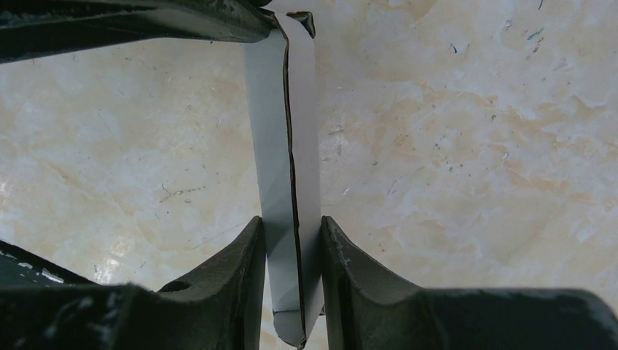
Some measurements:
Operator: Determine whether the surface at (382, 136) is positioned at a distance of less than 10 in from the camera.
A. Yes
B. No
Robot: A
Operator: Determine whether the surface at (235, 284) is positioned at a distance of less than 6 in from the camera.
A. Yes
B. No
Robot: A
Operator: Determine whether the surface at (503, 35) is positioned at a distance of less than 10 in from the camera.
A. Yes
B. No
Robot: A
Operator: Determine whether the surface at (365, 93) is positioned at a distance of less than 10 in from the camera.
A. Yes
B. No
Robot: A
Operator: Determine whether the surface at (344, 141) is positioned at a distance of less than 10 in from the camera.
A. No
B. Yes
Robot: B
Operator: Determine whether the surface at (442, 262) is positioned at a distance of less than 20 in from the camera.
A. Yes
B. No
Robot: A
